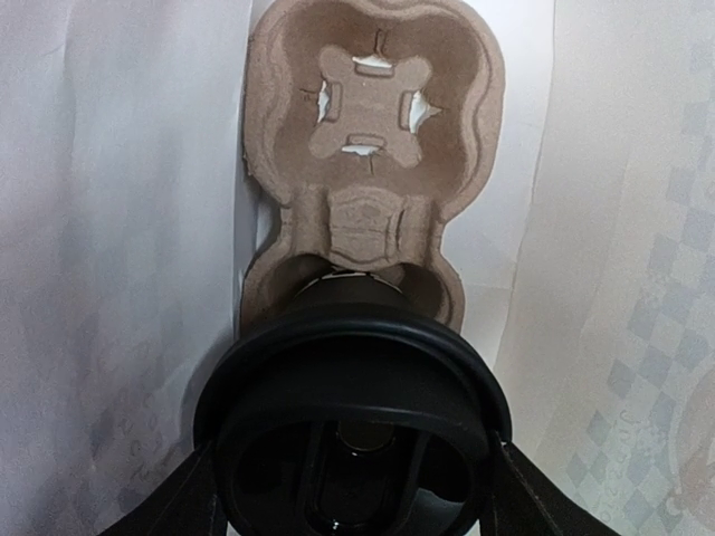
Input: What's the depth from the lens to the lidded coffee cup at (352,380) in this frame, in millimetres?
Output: 78
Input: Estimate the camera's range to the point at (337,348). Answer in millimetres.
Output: 87
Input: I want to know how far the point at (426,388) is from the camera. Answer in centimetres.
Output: 7.9
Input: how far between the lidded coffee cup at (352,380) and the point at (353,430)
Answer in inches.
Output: 0.6
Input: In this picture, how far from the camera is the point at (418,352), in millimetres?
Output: 89
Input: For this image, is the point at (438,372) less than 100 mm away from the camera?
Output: Yes
